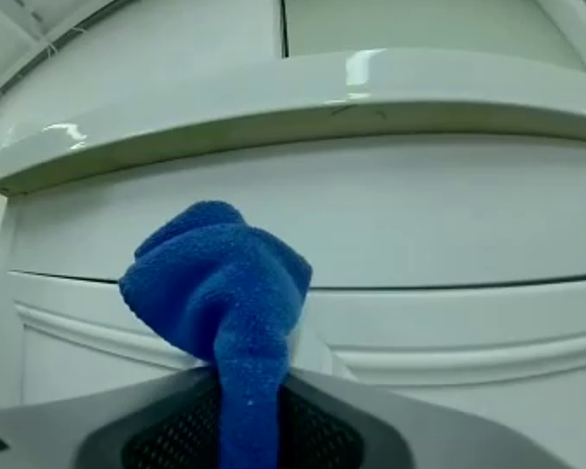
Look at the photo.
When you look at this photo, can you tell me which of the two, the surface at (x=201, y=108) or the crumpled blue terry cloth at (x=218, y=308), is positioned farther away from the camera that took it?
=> It would be the surface at (x=201, y=108).
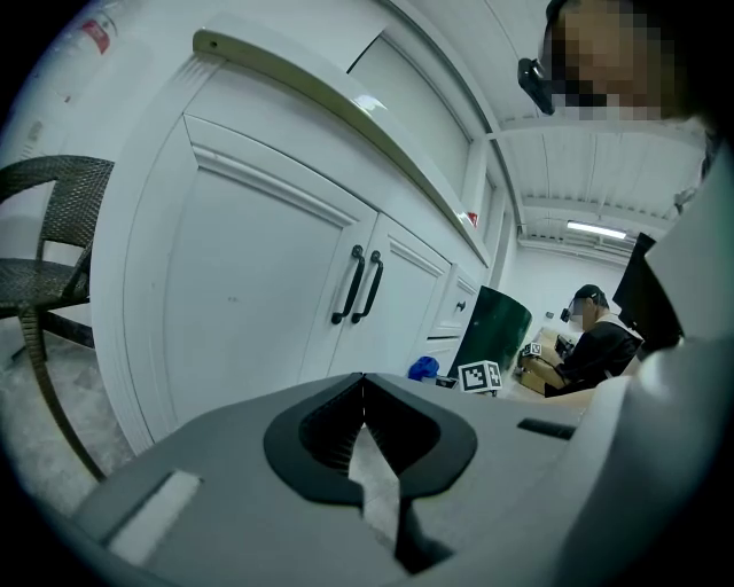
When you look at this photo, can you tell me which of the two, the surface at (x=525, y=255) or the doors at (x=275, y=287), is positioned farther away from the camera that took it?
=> It would be the surface at (x=525, y=255).
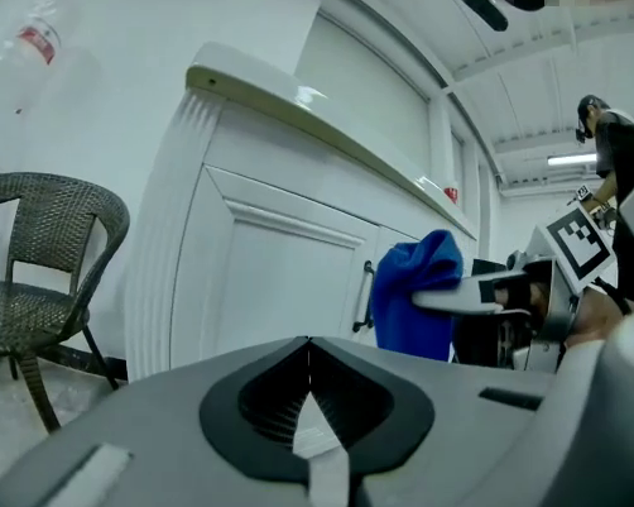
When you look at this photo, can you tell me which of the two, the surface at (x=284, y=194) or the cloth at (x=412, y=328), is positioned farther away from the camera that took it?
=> It would be the surface at (x=284, y=194).
